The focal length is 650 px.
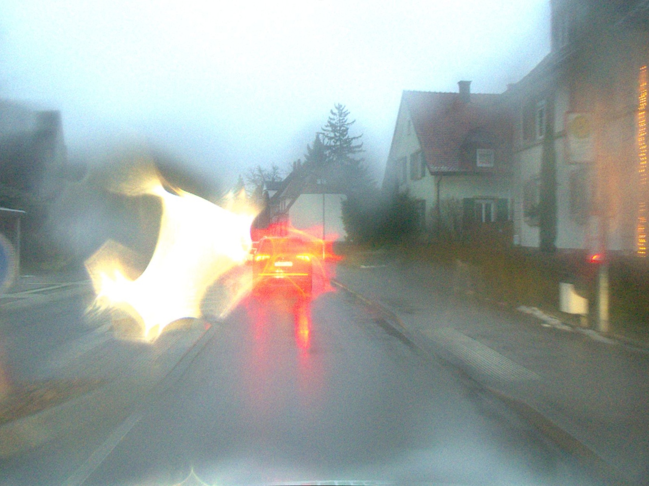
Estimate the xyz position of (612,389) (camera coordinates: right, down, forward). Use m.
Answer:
(2.82, 1.37, 6.46)

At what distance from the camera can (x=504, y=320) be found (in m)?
11.9

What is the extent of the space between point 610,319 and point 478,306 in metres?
4.31

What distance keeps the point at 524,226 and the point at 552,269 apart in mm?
13588

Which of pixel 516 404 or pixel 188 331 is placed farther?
pixel 188 331

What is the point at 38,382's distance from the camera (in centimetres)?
604

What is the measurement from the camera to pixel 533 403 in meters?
5.98

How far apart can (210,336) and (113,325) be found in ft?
5.52

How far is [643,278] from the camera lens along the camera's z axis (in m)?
8.84

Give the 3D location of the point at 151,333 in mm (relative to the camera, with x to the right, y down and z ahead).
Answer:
(-3074, 1541, 11594)

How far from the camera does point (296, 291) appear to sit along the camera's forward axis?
18.7m

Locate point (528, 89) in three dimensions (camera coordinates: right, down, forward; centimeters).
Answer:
(732, -525, 2355)

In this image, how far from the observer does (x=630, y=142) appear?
17.5 m

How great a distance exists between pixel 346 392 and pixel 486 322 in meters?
5.77

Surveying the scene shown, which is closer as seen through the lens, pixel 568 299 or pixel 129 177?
pixel 568 299

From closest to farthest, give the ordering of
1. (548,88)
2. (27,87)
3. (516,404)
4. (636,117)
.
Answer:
(27,87) < (516,404) < (636,117) < (548,88)

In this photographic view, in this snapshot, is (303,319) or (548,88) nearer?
(303,319)

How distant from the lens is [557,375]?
736 centimetres

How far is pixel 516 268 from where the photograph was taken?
13.6m

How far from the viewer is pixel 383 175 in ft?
134

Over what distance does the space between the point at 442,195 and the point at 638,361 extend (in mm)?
29310

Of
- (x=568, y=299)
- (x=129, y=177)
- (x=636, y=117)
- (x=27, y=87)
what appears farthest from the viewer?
(x=636, y=117)

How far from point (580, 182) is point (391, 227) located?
46.7 ft
